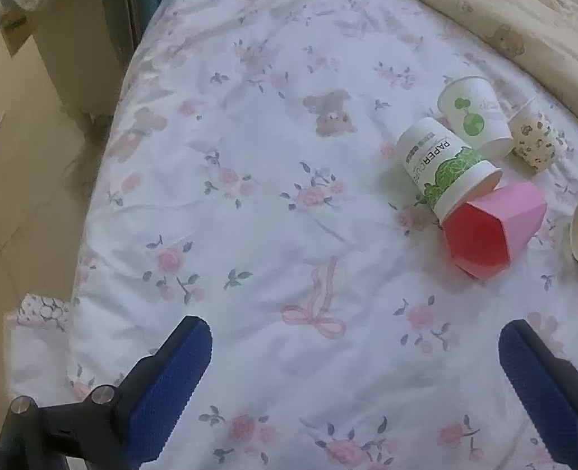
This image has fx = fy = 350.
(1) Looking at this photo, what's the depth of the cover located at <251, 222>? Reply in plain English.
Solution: 27.8 centimeters from the camera.
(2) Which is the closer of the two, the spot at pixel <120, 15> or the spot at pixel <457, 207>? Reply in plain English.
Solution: The spot at pixel <457, 207> is nearer.
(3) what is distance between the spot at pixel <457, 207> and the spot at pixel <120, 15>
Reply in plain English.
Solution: Looks like 51.3 centimeters.
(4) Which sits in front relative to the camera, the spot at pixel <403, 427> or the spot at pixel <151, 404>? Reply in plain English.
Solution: Pretty sure it's the spot at pixel <151, 404>.
